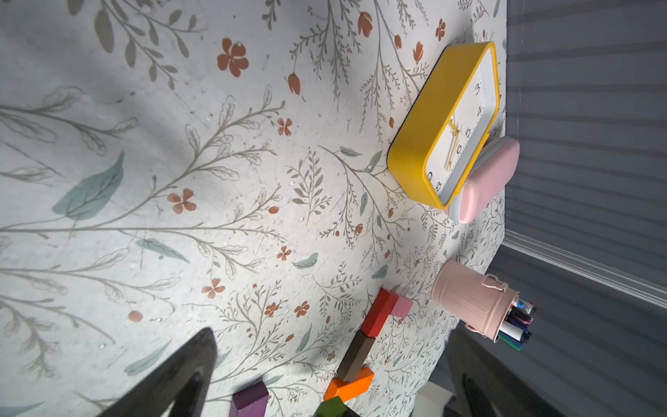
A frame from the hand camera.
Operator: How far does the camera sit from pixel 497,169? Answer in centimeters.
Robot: 34.5
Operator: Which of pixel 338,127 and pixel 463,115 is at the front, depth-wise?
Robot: pixel 338,127
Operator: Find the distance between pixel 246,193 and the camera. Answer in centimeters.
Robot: 15.4
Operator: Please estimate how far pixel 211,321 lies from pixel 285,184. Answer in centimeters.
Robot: 10.6
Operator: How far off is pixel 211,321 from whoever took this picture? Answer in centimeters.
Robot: 16.7
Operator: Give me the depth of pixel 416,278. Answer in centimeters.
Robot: 38.2
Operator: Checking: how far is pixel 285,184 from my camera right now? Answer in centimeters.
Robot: 17.2
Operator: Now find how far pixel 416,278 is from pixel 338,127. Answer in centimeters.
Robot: 28.8
